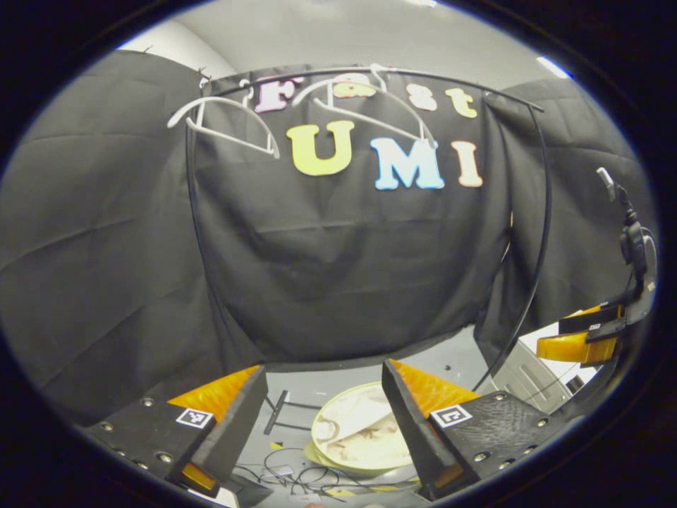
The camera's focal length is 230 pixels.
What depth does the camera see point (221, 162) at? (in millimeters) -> 903 millimeters.
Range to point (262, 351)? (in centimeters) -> 122.2 centimeters.
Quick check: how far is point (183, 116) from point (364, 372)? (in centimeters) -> 190.3 centimeters.
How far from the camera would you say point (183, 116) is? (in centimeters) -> 75.7 centimeters.
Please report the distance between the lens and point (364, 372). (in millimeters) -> 1114 millimeters.
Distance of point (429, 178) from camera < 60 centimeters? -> No.
